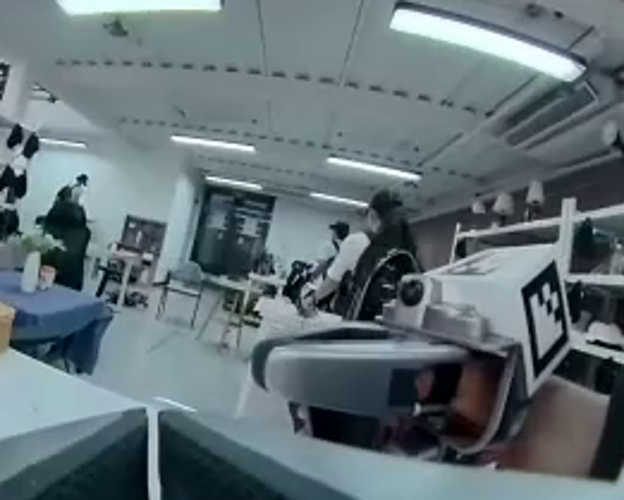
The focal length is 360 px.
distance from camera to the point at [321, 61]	329.2 cm
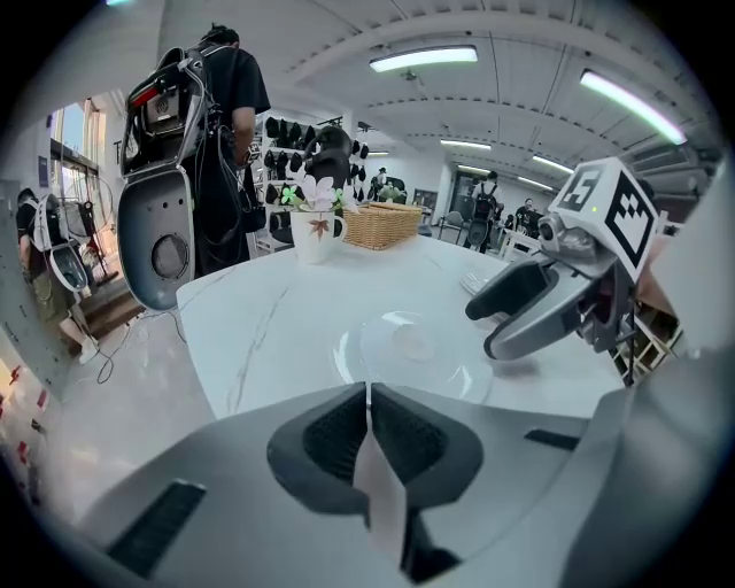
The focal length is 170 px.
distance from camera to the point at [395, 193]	141.7 cm
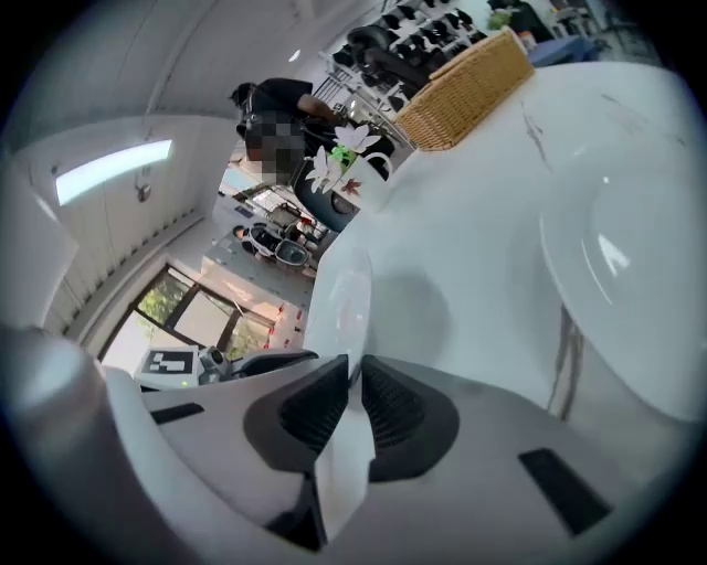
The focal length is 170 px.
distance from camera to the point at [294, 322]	239.8 cm
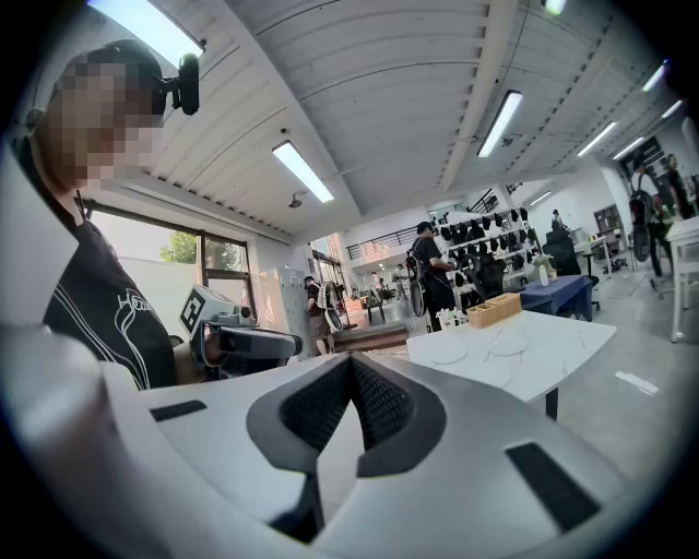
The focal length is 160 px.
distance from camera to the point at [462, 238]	275.4 cm
